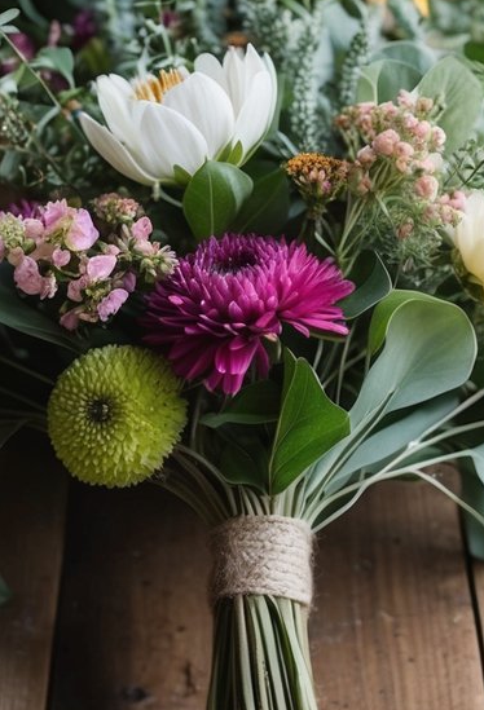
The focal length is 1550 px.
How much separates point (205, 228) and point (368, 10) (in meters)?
0.22

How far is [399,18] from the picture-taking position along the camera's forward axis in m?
1.08

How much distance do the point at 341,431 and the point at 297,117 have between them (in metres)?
0.20

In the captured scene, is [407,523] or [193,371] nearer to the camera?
[193,371]

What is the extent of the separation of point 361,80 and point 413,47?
71 millimetres

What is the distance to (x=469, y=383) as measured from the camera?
89 cm

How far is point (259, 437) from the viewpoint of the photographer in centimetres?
81

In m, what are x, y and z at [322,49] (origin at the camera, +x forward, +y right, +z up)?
(0.95, 0.05, 0.19)

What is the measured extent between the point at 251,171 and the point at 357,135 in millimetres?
77

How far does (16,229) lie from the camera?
0.77 meters

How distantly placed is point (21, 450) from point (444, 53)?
0.36 m

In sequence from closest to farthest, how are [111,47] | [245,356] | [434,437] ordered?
[245,356] < [434,437] < [111,47]

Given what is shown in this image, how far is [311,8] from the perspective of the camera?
3.27 ft

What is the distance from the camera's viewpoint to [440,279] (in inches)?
32.5

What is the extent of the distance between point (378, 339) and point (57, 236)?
0.17 m

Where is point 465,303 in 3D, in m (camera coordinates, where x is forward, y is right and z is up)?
(0.83, 0.12, 0.03)

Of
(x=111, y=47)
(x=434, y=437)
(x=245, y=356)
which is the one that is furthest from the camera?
(x=111, y=47)

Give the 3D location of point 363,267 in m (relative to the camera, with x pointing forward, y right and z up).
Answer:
(0.82, 0.06, 0.05)

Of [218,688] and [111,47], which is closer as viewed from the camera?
[218,688]

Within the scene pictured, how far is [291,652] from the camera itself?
2.56 feet

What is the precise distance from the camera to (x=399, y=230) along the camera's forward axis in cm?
79

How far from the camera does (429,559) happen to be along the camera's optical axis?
0.90 metres

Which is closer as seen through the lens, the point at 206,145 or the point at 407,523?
the point at 206,145
